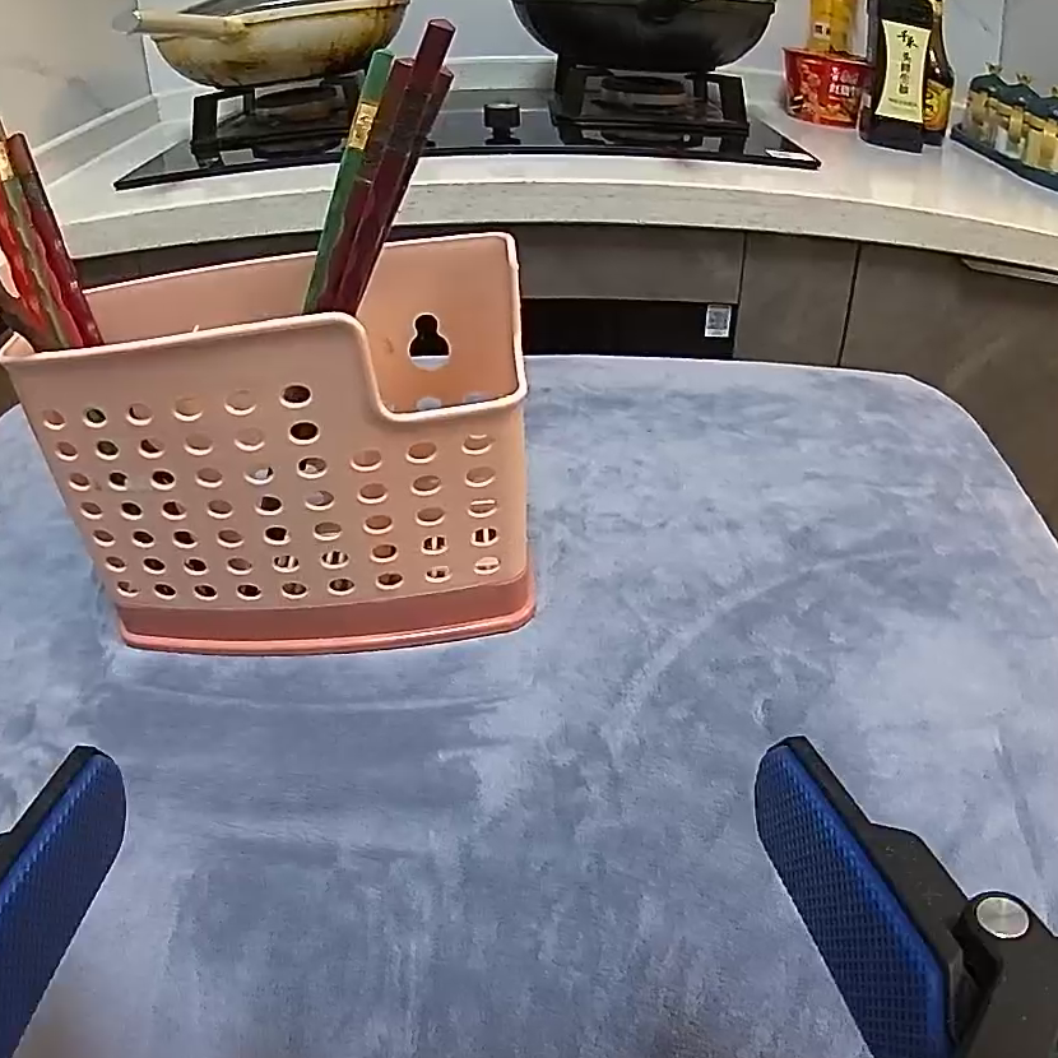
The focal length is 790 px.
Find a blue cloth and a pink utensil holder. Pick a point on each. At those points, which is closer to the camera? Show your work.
Blue cloth: pixel (448, 1010), depth ~ 20.4 cm
Pink utensil holder: pixel (263, 476), depth ~ 27.2 cm
Comparison: 20.4 < 27.2
Closer: blue cloth
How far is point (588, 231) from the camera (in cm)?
67.4
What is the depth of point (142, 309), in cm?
29.0
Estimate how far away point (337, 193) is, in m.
0.22
